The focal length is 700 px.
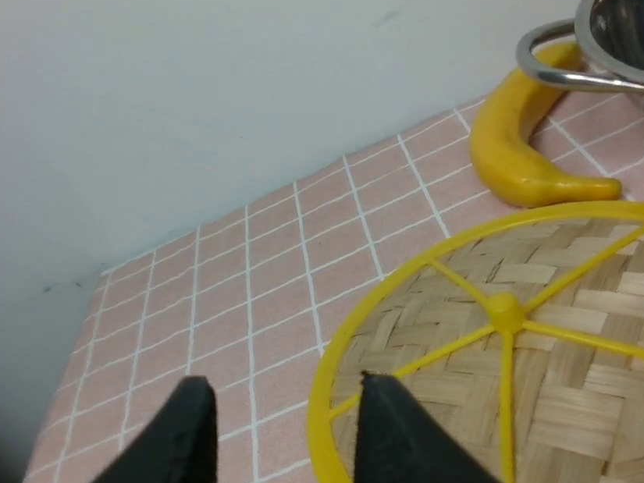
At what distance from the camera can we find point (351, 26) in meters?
0.52

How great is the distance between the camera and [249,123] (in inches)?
21.79

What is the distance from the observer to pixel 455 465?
8.8 centimetres

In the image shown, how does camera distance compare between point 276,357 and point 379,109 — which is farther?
point 379,109

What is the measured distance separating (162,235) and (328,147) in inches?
6.38

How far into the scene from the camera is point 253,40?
20.43 inches

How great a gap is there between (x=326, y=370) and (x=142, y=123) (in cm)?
27.7

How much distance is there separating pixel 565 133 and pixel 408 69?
0.448 ft

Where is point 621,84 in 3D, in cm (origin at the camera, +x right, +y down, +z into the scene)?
(14.2, -7.5, 35.0)

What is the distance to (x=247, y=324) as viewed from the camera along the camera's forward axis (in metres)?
0.45

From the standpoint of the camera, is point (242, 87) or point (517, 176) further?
point (242, 87)

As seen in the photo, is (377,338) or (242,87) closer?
(377,338)

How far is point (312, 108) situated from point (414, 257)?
0.19 meters

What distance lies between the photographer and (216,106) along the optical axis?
543 millimetres

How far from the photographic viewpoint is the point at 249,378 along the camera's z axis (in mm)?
404

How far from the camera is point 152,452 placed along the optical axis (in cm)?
8.6

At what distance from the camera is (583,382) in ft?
0.90

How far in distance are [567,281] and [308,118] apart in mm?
288

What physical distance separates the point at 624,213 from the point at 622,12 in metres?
0.14

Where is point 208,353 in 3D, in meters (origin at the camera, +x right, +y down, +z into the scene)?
(-0.072, 0.071, 0.442)

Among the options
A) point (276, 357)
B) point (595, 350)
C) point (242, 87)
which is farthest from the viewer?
point (242, 87)

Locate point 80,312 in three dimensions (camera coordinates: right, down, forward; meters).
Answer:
(-0.224, 0.066, 0.641)

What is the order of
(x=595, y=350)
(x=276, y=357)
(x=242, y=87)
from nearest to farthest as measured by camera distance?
1. (x=595, y=350)
2. (x=276, y=357)
3. (x=242, y=87)
